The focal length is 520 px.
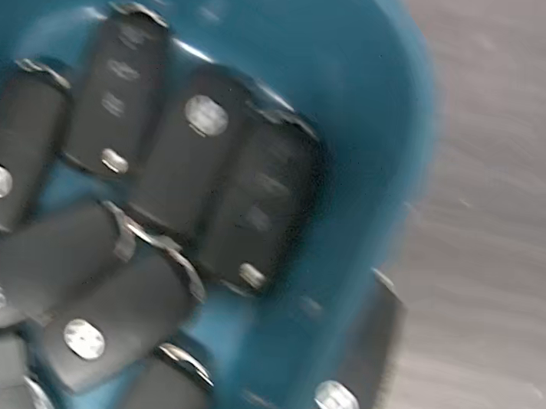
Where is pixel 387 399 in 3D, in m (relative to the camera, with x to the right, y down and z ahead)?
(0.044, 0.076, 0.232)

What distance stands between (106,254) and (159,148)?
0.145 ft

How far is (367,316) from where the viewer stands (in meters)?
0.22

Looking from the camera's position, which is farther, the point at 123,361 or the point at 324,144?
the point at 324,144

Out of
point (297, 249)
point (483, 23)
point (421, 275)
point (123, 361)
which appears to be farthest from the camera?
point (483, 23)

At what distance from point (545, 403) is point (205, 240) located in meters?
0.15

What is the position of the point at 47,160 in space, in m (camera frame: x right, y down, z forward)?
(-0.088, -0.018, 0.193)

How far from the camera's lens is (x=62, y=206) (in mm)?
196

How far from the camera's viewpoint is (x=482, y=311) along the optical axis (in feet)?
0.81

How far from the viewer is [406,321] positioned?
239 mm

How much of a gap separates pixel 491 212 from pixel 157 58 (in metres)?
0.15

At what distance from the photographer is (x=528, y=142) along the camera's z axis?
10.32 inches

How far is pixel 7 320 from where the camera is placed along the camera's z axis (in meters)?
0.18

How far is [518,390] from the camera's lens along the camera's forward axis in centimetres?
24.4

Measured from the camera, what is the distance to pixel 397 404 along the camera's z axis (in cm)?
23.2

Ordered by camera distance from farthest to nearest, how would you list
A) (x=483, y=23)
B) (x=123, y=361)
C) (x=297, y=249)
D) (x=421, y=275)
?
1. (x=483, y=23)
2. (x=421, y=275)
3. (x=297, y=249)
4. (x=123, y=361)

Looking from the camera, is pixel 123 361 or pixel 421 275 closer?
pixel 123 361

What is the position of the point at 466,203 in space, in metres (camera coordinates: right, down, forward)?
(0.073, 0.002, 0.252)

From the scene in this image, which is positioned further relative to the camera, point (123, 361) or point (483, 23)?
point (483, 23)

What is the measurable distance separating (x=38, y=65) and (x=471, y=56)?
0.590ft

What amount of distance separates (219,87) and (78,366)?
0.381 feet

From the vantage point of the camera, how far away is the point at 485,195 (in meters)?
0.26

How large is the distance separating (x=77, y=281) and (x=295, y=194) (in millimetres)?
89
